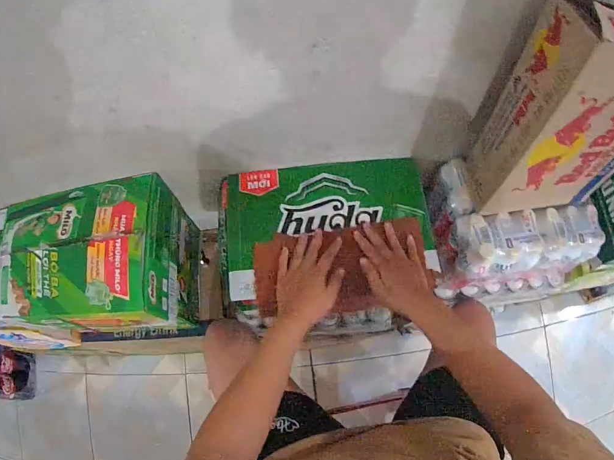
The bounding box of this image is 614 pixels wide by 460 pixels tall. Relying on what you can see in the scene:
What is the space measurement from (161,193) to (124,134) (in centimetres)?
13.7

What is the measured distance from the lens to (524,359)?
40.74 inches

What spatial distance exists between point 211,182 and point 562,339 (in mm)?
1191

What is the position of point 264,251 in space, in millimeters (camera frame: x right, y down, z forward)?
(-71, 36, 613)

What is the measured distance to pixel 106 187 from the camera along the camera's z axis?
60.9 centimetres

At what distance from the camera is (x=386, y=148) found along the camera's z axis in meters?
0.639

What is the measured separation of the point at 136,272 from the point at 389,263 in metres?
0.409

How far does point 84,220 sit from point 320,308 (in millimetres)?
449

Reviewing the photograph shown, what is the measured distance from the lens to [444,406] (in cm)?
47.1

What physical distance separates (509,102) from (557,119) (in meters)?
0.094

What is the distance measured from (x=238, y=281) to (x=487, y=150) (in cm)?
45.8

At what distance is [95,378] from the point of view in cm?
105.3

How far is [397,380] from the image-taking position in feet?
3.464

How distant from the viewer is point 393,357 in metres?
1.066

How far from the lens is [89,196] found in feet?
1.992

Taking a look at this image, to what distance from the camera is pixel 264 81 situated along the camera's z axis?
488 millimetres

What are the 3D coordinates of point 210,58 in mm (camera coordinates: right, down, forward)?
(-126, -223, 435)

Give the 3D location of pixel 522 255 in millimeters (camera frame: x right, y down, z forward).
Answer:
(387, 42, 589)
